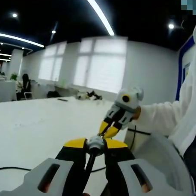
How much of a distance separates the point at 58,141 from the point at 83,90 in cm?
236.2

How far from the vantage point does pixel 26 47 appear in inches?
125.21

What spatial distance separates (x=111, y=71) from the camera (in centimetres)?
242.7

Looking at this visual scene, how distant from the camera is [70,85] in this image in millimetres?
2887

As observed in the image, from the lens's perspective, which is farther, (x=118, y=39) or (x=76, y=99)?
(x=118, y=39)

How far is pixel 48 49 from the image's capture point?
324.0 centimetres

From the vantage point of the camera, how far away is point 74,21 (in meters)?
2.00

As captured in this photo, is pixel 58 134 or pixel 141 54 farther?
pixel 141 54

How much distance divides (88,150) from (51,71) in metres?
3.80

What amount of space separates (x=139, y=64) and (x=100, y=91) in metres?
1.34

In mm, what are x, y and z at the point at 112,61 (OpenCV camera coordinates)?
(400, -1048, 2403)

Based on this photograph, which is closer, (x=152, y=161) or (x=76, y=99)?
(x=152, y=161)

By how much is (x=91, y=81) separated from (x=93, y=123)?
201.7cm

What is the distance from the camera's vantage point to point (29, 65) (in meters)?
3.79

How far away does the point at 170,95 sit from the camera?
6.135 ft

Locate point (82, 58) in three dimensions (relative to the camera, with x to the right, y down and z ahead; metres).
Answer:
(-0.481, -1.276, 2.698)

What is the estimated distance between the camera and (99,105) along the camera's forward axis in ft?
4.88
